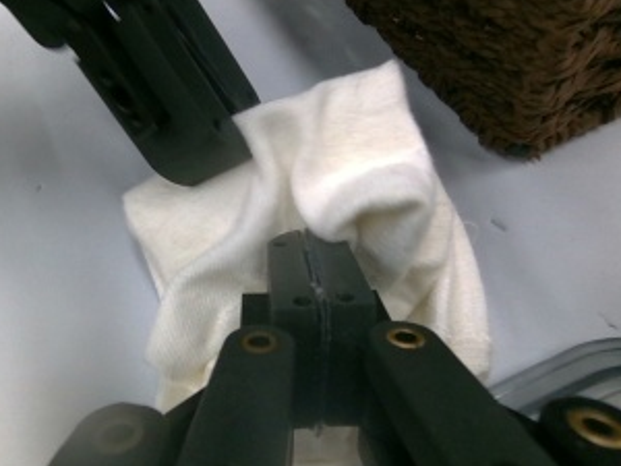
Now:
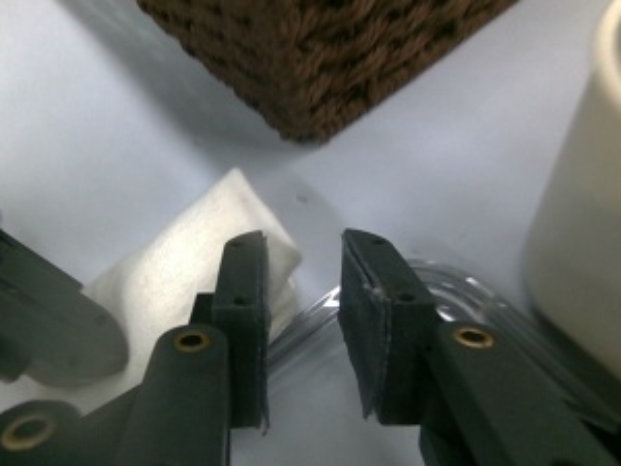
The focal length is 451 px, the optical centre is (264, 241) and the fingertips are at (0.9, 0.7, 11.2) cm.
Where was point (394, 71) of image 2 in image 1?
out of view
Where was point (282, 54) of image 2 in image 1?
[558, 37]
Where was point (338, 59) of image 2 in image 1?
[611, 54]
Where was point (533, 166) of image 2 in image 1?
out of view
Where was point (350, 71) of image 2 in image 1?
[614, 73]
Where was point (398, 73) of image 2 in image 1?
out of view
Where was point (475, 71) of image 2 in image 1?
out of view
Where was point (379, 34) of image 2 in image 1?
out of view
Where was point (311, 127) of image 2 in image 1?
[535, 137]
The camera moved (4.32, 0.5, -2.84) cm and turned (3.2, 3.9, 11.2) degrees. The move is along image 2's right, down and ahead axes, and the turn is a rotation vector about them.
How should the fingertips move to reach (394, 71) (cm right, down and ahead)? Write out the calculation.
Match in image 1: out of view, so can't triangulate
Depth by eye ≈ 16.5 cm
Right of the camera = (x − centre x) × depth / focal length = (394 − 264) × 16.5 / 451 = 4.8 cm
Down from the camera = (y − centre y) × depth / focal length = (71 − 241) × 16.5 / 451 = -6.2 cm
Offset = (right, down, depth) − fingertips = (4.8, -6.2, 16.5) − (0.9, 0.7, 11.2) = (3.9, -6.9, 5.3) cm
Between the fingers? no
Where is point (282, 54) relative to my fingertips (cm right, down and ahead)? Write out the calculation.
Match in image 1: (558, 37)
Lens distortion: small
With the camera's turn undone = (558, 37) rotated by (-3.2, -3.9, -11.2) degrees = (470, 27)
Parallax in x = 470 − 282 = 188 px
Pixels from centre = 470 − 264 = 206 px
Depth = (focal length × move right − pixels from centre × move ahead) / parallax = (451 × 4.32 − 206 × (-2.84)) / 188 = (1948.32 − (-585.04)) / 188 = 2533.36 / 188 = 13.5 cm
Right of the camera = (x − centre x) × depth / focal length = (282 − 264) × 13.5 / 451 = 0.5 cm
Down from the camera = (y − centre y) × depth / focal length = (54 − 241) × 13.5 / 451 = -5.6 cm
Offset = (right, down, depth) − fingertips = (0.5, -5.6, 13.5) − (0.9, 0.7, 11.2) = (-0.4, -6.3, 2.3) cm
Between the fingers? no
